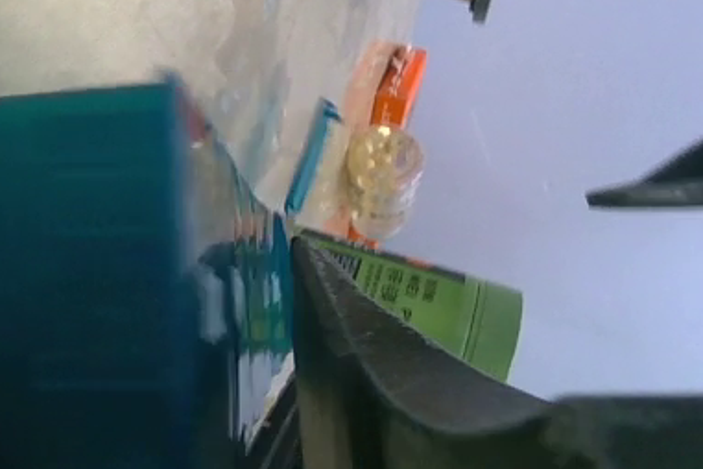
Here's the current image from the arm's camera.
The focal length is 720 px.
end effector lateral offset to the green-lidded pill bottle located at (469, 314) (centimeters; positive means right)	10
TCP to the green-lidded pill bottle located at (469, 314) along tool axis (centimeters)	6
